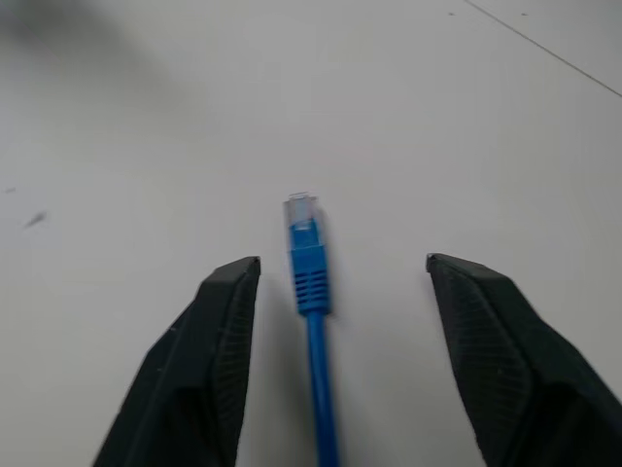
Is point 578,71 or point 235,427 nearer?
point 235,427

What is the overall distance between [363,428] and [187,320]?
5.8cm

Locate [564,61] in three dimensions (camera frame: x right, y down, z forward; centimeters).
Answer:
(13.1, -8.7, 19.2)

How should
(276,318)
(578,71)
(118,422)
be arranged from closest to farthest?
(118,422) → (276,318) → (578,71)

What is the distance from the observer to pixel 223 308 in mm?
71

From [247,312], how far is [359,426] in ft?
0.14

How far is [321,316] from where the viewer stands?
0.11m

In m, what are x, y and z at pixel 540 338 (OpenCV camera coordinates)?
(0.039, 0.017, 0.063)

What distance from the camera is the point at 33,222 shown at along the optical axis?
0.444ft

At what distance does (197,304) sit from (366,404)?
0.06 metres

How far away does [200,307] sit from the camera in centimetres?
7.1

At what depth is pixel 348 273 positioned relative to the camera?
0.397 feet

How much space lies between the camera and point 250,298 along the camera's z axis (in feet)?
0.31

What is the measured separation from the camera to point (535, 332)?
2.53 inches

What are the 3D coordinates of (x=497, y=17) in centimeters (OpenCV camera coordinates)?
(10.6, -11.9, 20.9)

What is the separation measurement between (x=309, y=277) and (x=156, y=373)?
0.191 ft

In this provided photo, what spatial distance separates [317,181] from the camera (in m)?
0.14

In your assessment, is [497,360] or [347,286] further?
[347,286]

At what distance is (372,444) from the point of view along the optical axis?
3.75 inches

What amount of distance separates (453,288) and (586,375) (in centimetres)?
3.1

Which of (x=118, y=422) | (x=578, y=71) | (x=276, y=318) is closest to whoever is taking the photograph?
(x=118, y=422)
